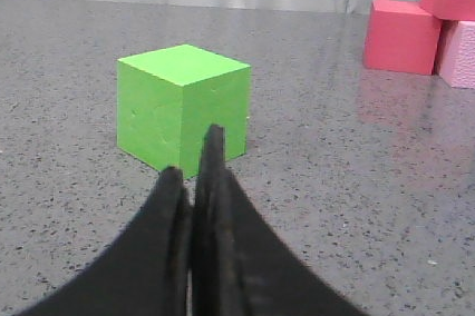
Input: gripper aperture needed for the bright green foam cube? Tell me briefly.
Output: About 0.084 m across.
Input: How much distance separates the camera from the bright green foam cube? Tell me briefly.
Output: Roughly 0.306 m from the viewpoint.
